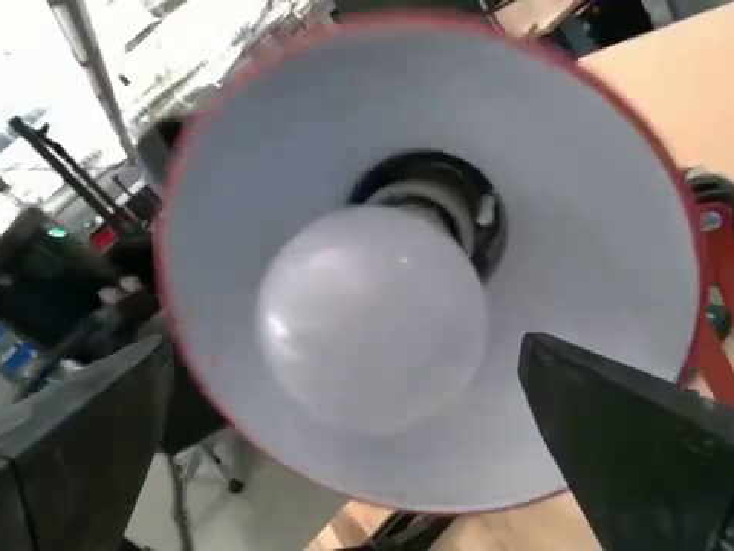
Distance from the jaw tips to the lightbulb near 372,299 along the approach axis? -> 12 millimeters
